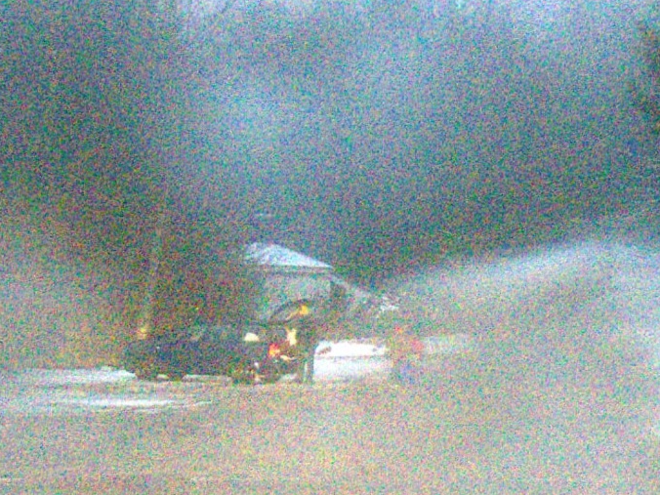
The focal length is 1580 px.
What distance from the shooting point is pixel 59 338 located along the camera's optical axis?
41.7 metres

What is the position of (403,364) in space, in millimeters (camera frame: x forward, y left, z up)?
(35867, -1694, -2538)

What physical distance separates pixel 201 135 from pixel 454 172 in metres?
27.8

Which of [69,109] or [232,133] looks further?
[232,133]

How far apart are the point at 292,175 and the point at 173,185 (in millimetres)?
6157

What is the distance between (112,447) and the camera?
18.0 m

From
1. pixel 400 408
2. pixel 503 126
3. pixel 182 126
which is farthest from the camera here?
pixel 503 126

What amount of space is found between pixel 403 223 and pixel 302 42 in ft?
92.9

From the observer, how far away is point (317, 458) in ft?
55.7

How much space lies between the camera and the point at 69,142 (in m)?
37.6

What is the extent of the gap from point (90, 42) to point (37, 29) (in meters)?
3.17

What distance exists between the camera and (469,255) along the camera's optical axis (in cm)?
6904

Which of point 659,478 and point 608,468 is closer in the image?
point 659,478

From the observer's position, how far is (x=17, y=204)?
123 ft

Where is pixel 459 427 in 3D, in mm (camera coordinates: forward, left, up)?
(22599, -1867, -2462)

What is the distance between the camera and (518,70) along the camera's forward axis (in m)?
68.1

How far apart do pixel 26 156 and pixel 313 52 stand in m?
8.98

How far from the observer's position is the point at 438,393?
1303 inches

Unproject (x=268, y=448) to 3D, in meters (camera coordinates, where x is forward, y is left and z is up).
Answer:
(18.39, 0.71, -2.24)

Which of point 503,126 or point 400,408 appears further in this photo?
point 503,126

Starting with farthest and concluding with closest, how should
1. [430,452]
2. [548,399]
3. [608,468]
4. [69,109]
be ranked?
[69,109] → [548,399] → [430,452] → [608,468]

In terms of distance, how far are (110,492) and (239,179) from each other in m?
32.9

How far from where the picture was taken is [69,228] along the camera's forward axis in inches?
1739
